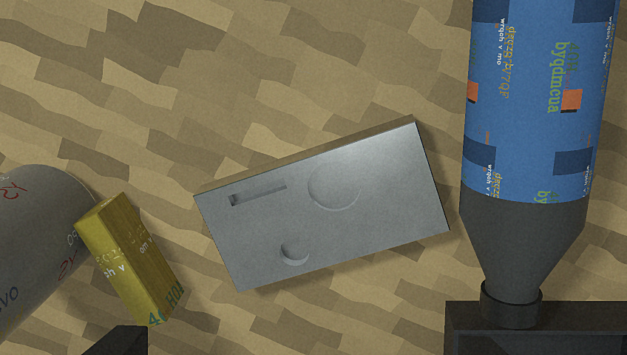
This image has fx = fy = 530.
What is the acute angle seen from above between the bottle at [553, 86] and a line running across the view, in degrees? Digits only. 89
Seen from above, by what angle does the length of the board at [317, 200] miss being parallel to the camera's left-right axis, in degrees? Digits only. 20
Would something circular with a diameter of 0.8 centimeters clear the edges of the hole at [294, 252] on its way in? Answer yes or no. Yes
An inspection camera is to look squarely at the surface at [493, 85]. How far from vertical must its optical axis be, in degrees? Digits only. 51
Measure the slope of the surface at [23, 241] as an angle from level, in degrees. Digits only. 90
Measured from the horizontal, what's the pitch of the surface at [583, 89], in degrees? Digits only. 21
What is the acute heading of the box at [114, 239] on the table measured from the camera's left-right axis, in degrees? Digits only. 64
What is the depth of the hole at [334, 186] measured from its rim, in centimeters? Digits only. 0.3
